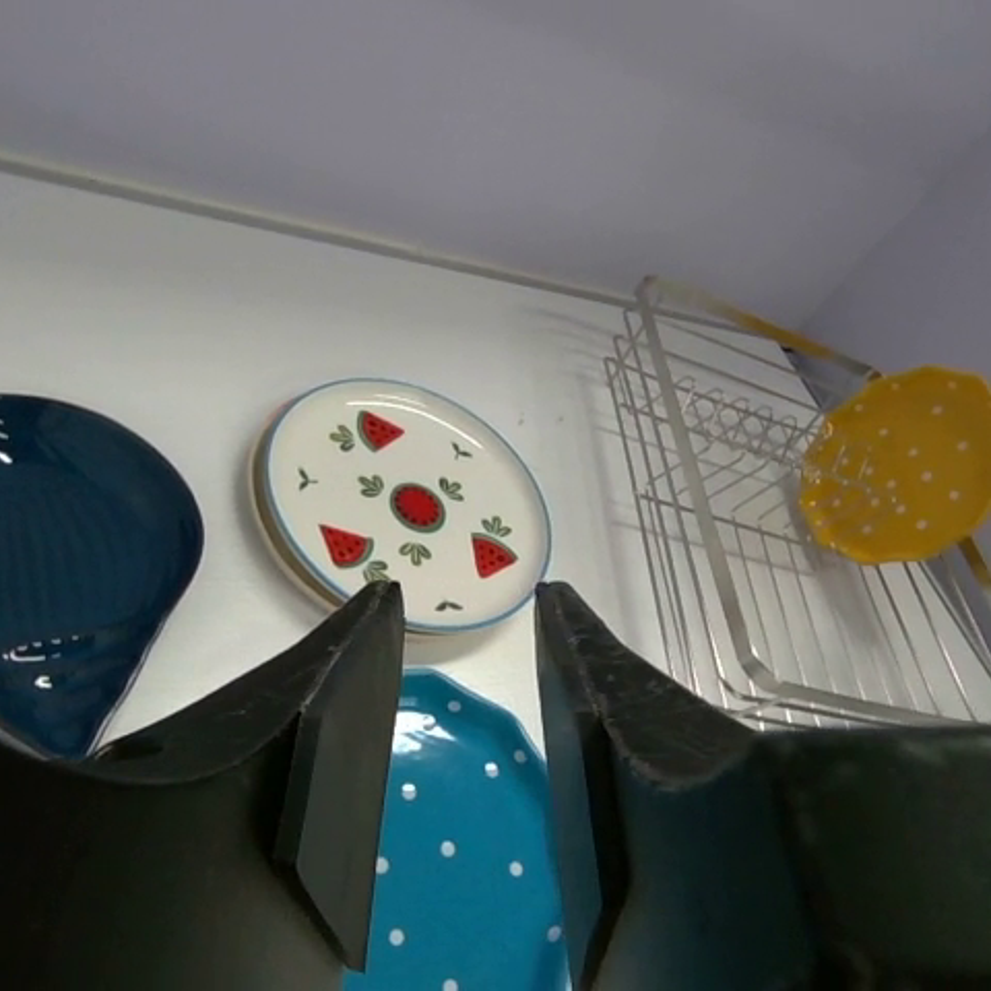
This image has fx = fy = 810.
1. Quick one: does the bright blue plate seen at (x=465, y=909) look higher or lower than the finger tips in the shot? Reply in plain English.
In the shot, the bright blue plate seen at (x=465, y=909) appears lower than the finger tips.
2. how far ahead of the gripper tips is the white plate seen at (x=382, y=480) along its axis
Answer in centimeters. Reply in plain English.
Only counting the approach direction, the white plate seen at (x=382, y=480) is forward of the fingertip plane by 27.7 cm.
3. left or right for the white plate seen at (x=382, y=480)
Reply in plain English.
In the photo, the white plate seen at (x=382, y=480) is found to the left of the gripper.
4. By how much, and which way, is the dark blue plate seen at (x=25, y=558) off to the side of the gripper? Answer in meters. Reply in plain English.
Compared with the fingertips, the dark blue plate seen at (x=25, y=558) sits off to the side by 0.229 m left.
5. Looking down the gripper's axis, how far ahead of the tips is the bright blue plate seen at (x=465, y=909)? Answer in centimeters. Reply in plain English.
The approach-axis offset between the TCP and the bright blue plate seen at (x=465, y=909) is 1.2 cm.
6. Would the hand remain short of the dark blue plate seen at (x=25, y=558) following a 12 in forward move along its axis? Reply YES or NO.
NO
